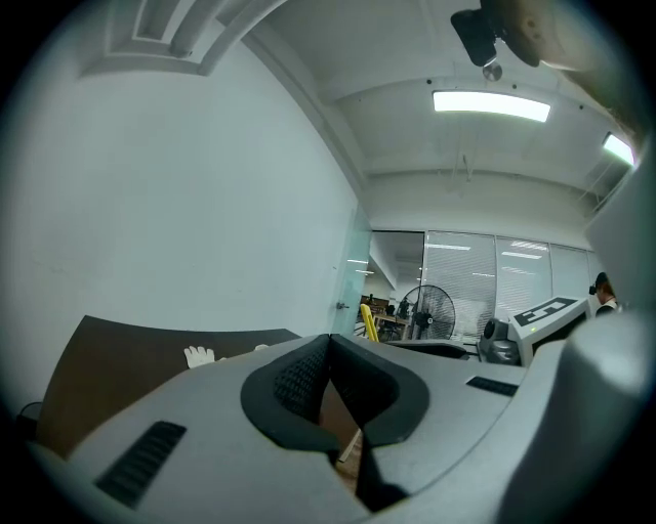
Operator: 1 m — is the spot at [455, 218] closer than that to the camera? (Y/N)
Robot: N.
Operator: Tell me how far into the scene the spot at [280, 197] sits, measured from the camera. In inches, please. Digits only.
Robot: 45.6
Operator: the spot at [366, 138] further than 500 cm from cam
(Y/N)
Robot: N.
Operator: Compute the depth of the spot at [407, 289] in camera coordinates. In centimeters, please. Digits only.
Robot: 412.4
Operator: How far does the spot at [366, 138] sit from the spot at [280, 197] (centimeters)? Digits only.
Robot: 276.1
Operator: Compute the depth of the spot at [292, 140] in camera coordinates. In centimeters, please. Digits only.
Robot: 117.4
